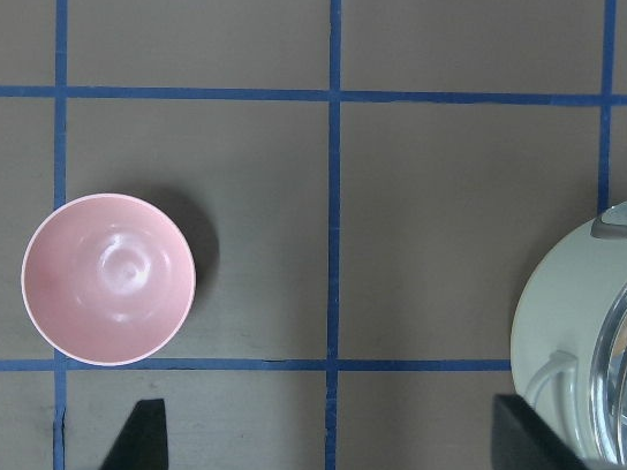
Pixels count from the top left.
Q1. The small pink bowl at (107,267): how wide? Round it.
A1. 13 cm

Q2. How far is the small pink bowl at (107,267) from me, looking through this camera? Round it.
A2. 46 cm

